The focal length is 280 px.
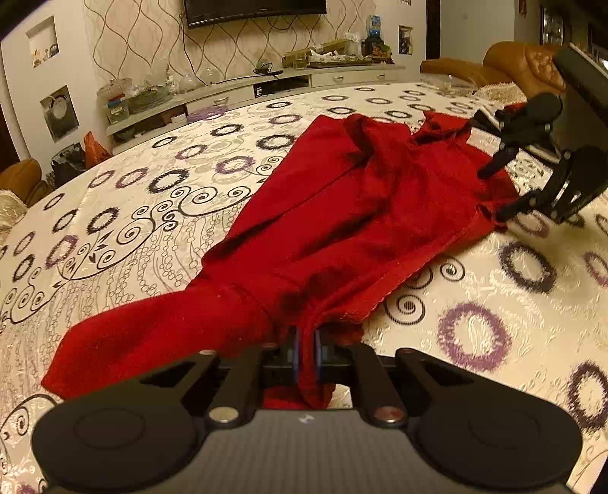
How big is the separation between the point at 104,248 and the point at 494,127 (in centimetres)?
68.5

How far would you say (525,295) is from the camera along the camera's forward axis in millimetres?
183

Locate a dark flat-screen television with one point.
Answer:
[254, 11]

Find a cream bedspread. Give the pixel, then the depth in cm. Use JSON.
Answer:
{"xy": [159, 212], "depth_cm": 30.6}

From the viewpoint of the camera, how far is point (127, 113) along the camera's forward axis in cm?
137.1

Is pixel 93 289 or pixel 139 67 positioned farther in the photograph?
pixel 139 67

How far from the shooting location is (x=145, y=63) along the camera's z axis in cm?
136.0

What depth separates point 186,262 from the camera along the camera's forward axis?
0.241m

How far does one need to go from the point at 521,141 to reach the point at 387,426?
1.022ft

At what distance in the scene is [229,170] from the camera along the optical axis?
14.29 inches

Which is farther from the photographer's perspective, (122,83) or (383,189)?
(122,83)

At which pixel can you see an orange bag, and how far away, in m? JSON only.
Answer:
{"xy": [95, 150], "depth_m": 1.347}

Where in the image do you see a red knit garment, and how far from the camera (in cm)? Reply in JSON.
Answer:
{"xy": [342, 212], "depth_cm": 24.6}

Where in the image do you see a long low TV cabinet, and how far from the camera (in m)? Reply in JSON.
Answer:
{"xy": [243, 95], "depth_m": 1.632}

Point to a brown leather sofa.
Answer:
(512,60)

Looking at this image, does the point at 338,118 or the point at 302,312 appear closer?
the point at 302,312

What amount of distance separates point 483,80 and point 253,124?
1.517m

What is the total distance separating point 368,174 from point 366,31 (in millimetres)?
2773

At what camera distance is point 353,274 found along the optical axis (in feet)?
0.626

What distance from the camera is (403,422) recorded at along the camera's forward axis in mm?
55

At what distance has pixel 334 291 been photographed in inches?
7.17

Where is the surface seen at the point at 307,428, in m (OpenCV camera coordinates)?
(0.000, 0.037, 0.055)

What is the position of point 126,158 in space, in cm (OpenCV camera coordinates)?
(-39.0, -22.4, 48.6)
